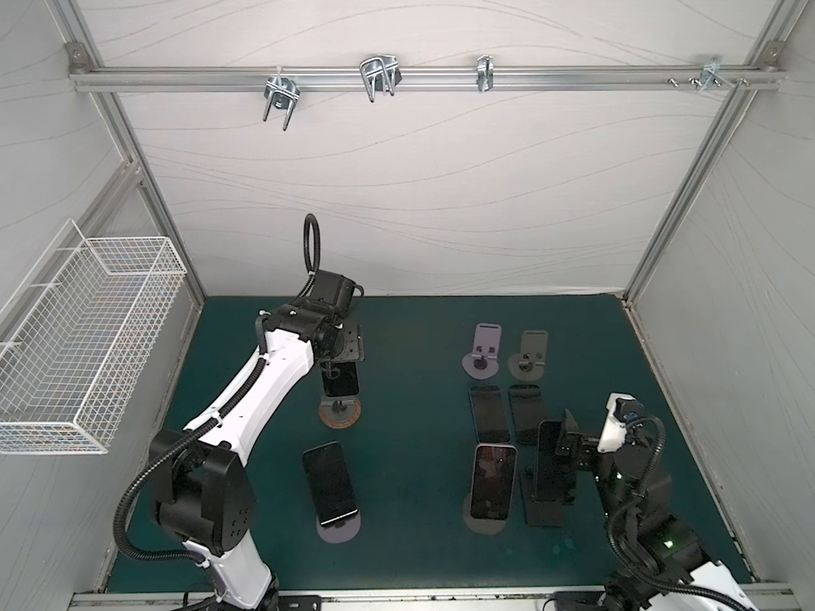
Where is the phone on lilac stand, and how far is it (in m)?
(491, 421), 0.993 m
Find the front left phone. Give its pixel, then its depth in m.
(335, 497), 0.798 m
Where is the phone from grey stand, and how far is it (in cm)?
(523, 398), 103.7 cm
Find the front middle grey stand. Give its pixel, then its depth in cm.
(489, 527), 85.2 cm
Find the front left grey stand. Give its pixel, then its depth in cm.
(342, 532), 84.9 cm
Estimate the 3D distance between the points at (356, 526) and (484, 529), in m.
0.239
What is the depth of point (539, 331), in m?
1.020
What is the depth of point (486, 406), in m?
1.023
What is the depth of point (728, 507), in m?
0.931
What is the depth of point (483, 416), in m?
0.999
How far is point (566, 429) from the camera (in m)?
0.723
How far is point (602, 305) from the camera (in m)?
1.260
